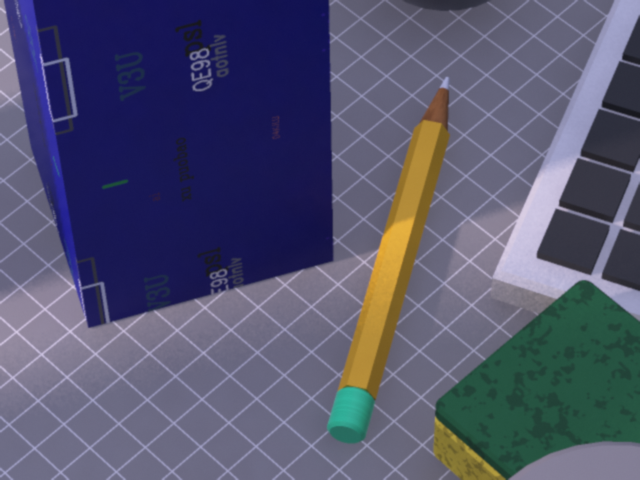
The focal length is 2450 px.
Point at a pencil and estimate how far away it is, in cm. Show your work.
Pixel: (391, 274)
Opposite edges: (377, 254), (413, 265)
Apparent size = √((413 − 377)² + (265 − 254)²) = 38 px
Real size ≈ 1.1 cm
Depth = focal length × real size ÷ apparent size = 2450 × 1.1 ÷ 38 = 70.9 cm
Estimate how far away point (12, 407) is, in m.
0.672
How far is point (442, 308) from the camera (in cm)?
68.9
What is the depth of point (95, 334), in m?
0.686
